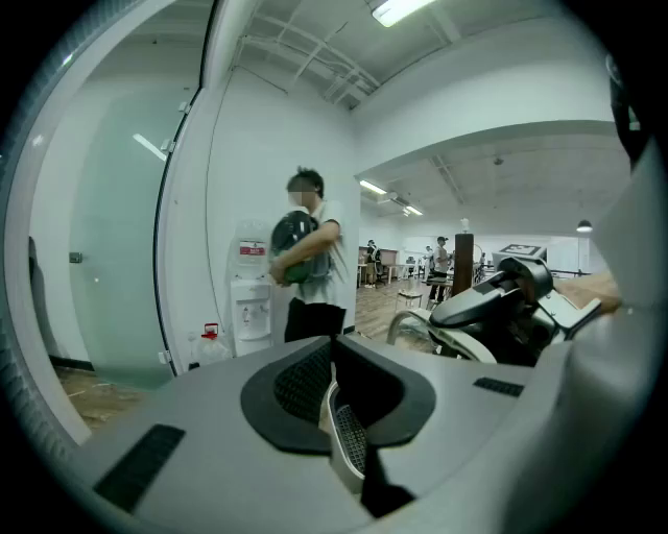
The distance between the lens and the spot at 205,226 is 0.94 metres.
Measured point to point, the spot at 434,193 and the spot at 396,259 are 2.49 metres apart.
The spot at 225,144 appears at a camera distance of 0.94 metres.
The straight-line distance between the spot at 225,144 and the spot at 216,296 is 1.23 metres.
